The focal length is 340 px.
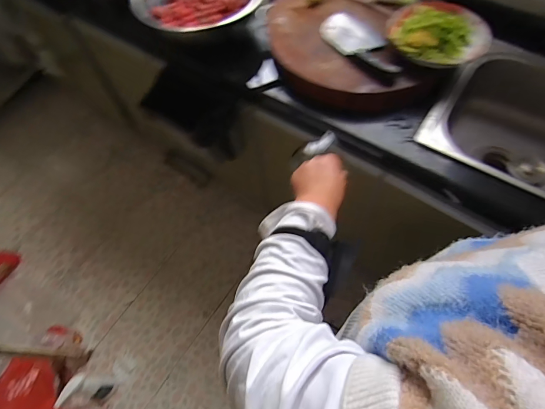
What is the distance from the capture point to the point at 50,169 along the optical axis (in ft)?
5.142

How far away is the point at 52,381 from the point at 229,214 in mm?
813

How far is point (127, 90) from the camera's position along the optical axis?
3.695 feet

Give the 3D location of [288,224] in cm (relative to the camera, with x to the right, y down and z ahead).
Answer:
(1.9, 2.4, 40.9)

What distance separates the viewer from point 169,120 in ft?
3.002

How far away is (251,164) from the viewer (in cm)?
111.0

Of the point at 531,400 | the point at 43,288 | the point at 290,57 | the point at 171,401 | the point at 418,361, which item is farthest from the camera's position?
the point at 43,288

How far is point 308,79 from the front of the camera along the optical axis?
72.5 centimetres

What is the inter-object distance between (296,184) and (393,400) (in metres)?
0.358

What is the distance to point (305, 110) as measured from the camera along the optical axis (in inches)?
29.83

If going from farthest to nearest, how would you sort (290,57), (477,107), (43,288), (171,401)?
(43,288) → (171,401) → (477,107) → (290,57)

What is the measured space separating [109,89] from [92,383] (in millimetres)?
1023

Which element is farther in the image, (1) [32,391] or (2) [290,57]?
(1) [32,391]

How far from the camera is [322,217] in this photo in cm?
41.0

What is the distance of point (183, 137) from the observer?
952 mm

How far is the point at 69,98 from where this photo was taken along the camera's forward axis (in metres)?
1.629

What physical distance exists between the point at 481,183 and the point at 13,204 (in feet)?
5.614

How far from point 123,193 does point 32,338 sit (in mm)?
614

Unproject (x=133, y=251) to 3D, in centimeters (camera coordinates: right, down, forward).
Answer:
(-53.7, 18.1, 134.1)

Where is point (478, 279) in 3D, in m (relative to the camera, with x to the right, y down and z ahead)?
(0.140, 0.051, 0.231)

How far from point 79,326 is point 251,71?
1053 millimetres

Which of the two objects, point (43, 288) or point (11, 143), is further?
point (11, 143)

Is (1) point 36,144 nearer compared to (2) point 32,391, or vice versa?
(2) point 32,391
